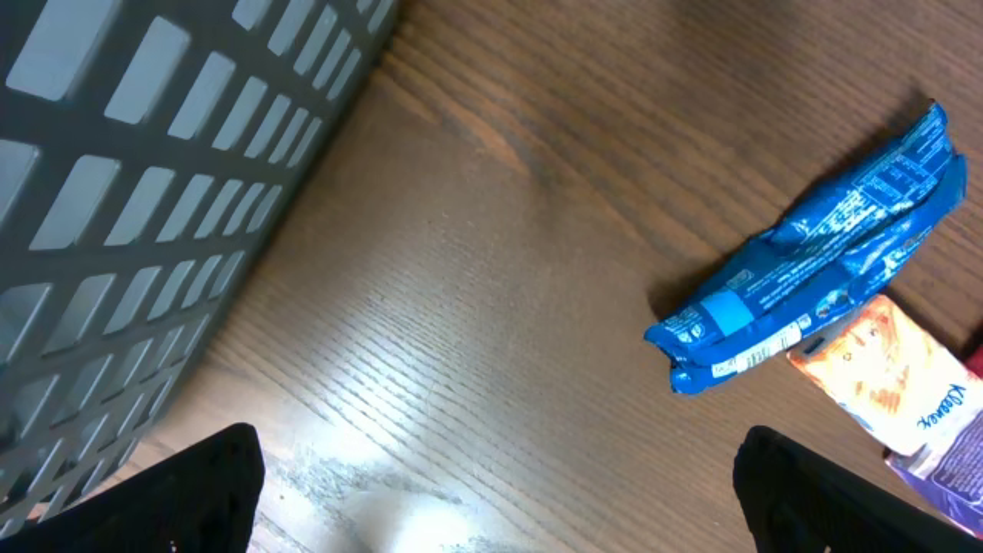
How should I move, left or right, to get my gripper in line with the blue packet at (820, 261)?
right
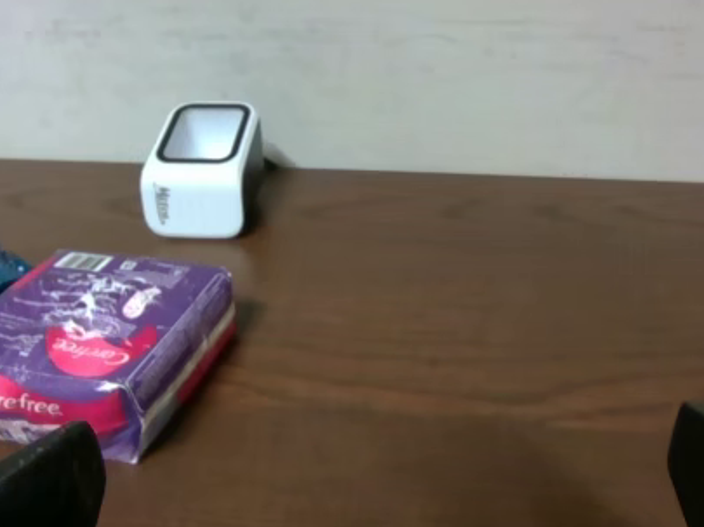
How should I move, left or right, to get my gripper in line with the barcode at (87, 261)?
left
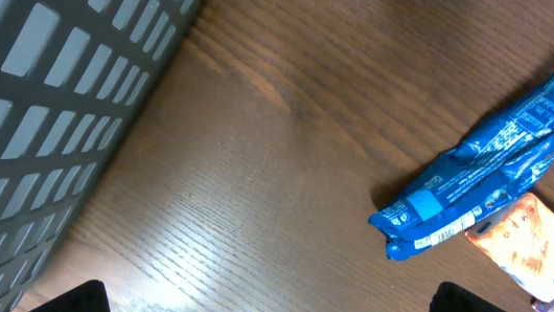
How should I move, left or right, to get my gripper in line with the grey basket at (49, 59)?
left
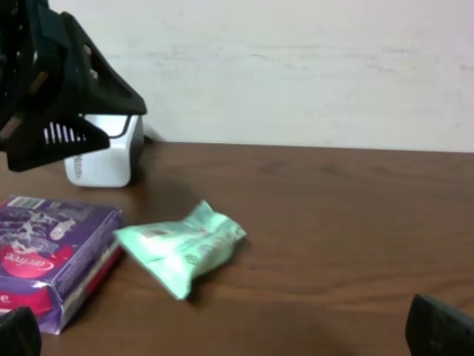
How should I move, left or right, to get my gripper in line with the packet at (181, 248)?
left
